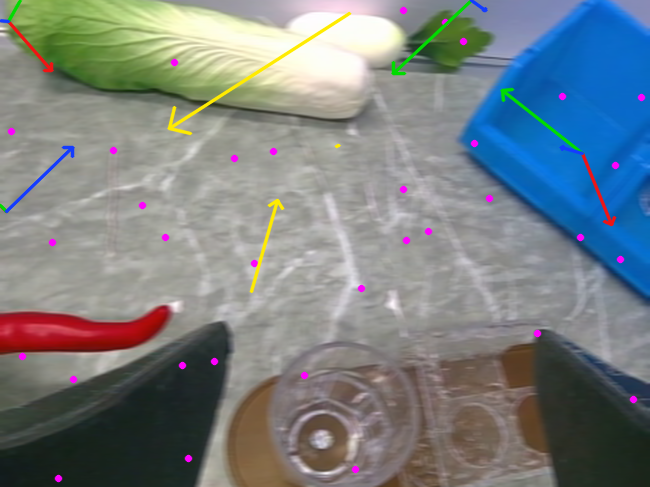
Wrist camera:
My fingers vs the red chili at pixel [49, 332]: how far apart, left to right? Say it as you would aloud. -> left by seven inches
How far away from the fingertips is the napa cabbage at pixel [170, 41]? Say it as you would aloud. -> sixteen inches
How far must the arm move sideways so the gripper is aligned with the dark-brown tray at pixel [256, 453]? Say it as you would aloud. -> left by four inches
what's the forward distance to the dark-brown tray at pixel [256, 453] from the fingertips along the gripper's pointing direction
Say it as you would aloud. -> two inches
